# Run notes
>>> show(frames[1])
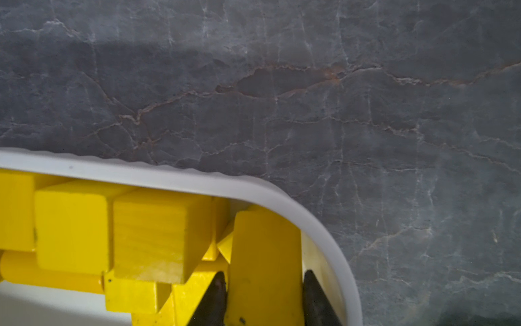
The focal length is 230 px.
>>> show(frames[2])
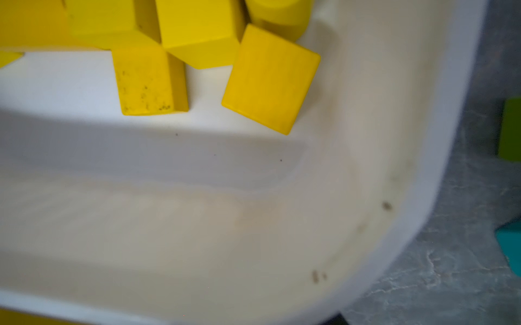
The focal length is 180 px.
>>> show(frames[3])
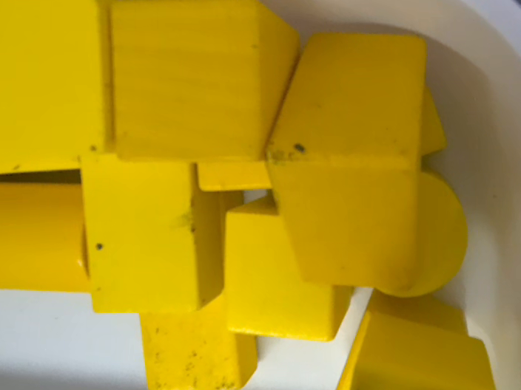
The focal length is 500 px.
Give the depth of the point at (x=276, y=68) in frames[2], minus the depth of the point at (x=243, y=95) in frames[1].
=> -71 mm.
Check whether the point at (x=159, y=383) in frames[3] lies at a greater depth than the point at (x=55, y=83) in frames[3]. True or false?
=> True.
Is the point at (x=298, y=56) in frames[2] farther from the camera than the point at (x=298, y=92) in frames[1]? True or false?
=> False.
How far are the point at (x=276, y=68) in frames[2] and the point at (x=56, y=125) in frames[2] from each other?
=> 143 mm.
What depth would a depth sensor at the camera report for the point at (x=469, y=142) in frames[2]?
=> 94 mm.
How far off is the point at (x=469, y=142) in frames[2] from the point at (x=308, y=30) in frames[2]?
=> 98 mm.
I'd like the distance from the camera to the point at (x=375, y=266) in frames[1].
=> 144 mm.
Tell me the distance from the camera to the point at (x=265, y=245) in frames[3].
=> 131 mm.
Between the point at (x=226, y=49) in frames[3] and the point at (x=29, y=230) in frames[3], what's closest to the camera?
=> The point at (x=226, y=49) in frames[3].
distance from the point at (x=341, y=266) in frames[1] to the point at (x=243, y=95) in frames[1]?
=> 100 mm.
